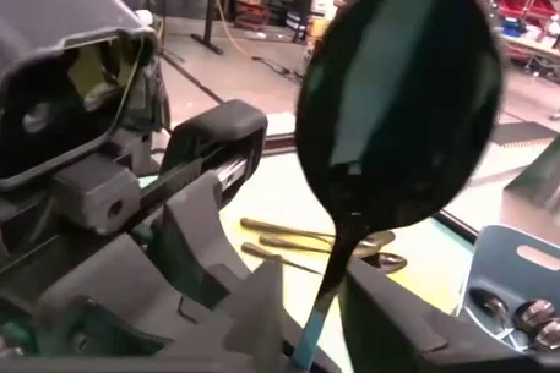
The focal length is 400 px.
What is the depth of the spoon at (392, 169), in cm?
8.0
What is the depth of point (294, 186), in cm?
58.5
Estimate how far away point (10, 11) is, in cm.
8.0
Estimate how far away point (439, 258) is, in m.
0.51
